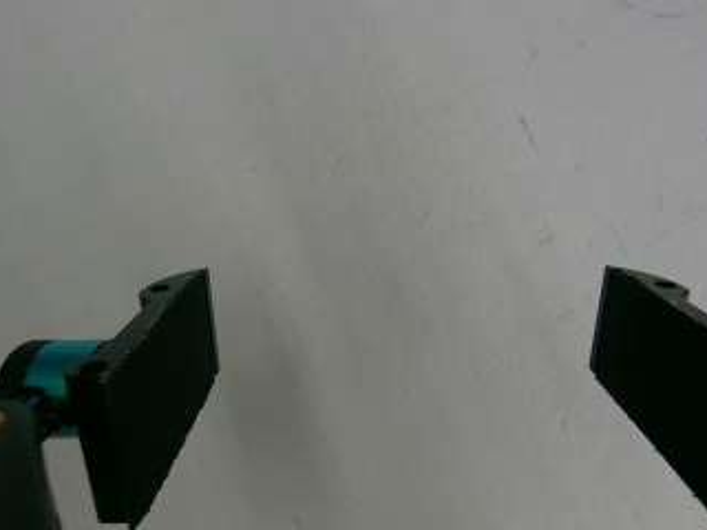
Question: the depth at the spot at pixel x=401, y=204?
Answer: 16.6 cm.

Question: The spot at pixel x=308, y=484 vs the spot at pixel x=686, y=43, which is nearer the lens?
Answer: The spot at pixel x=308, y=484.

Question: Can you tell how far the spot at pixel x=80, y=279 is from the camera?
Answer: 14.3 cm.

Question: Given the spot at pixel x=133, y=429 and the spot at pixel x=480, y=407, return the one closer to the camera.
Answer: The spot at pixel x=133, y=429.

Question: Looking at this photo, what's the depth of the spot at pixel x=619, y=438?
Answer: 17.5 cm.

